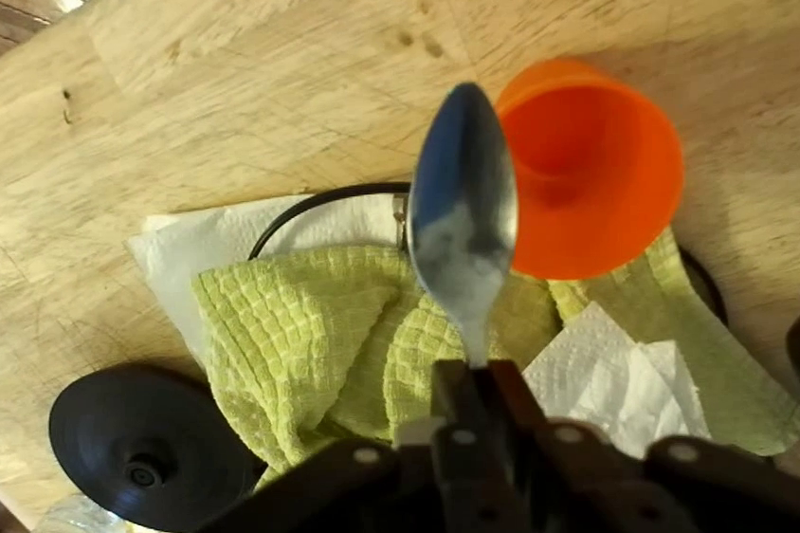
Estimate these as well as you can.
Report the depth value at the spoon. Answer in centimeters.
15.1

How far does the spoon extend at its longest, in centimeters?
5.5

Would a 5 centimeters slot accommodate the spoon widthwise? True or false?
true

